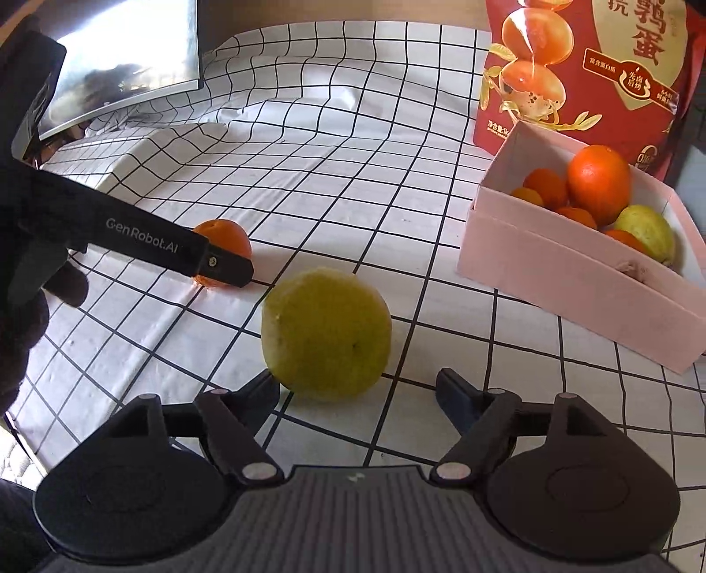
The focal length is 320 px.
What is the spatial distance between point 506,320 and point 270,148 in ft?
1.12

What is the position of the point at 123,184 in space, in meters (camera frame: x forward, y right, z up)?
(0.312, -0.283, 0.137)

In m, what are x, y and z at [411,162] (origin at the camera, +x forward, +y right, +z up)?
(0.335, 0.061, 0.146)

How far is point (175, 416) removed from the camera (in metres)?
0.08

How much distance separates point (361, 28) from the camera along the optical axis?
0.35m

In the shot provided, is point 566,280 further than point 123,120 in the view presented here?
No

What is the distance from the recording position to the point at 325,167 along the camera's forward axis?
0.33 meters

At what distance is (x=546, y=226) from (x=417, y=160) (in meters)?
0.22

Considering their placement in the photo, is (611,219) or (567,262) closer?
(567,262)

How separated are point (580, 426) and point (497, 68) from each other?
38.5cm

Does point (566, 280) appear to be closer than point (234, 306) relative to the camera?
Yes

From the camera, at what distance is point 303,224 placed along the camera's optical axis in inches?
10.15

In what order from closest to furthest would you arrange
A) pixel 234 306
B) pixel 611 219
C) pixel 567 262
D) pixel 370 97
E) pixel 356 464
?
pixel 356 464, pixel 567 262, pixel 234 306, pixel 611 219, pixel 370 97

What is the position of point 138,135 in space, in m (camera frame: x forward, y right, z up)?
(0.360, -0.316, 0.236)

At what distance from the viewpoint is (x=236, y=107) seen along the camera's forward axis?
424 mm

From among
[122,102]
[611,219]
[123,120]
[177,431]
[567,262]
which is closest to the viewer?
[177,431]

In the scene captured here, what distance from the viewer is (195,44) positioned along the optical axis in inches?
12.01

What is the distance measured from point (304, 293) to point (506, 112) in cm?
34.6

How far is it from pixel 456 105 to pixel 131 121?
611 mm

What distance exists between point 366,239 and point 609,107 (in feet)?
0.96

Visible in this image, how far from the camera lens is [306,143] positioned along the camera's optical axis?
1.244ft

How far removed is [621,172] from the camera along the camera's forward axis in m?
0.20

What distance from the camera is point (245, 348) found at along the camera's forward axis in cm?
17.8
